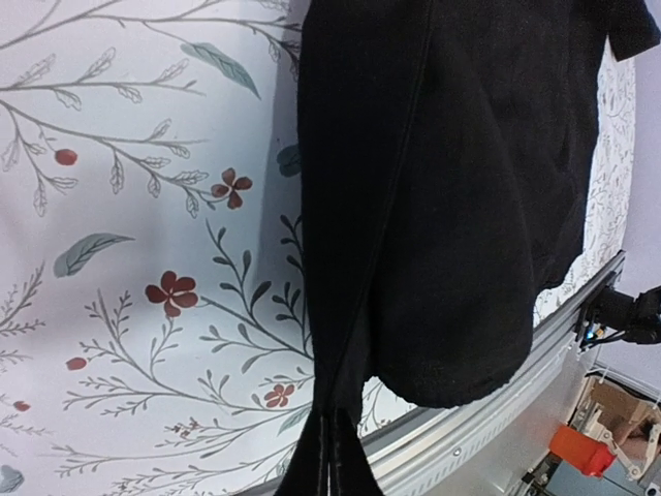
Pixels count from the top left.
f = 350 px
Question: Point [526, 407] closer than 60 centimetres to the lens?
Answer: yes

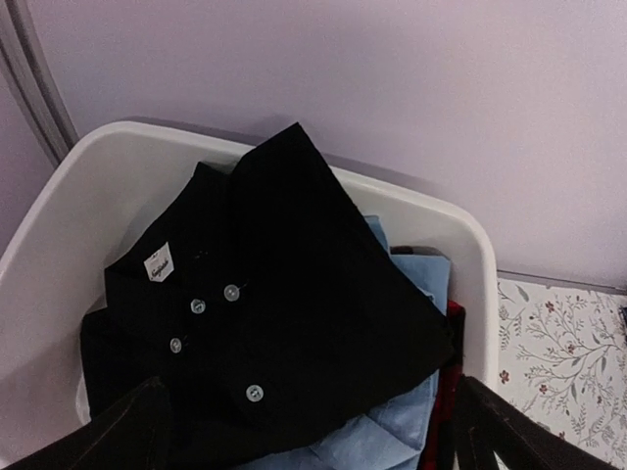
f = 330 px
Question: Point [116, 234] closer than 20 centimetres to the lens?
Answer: no

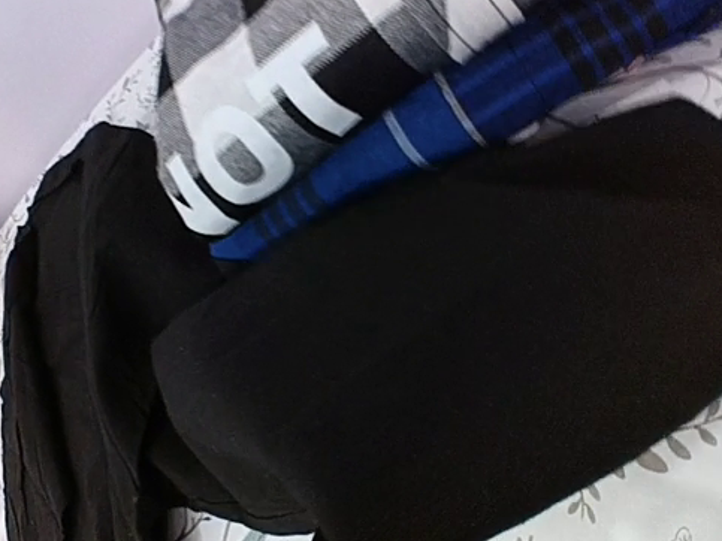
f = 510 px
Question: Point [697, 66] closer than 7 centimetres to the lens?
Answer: no

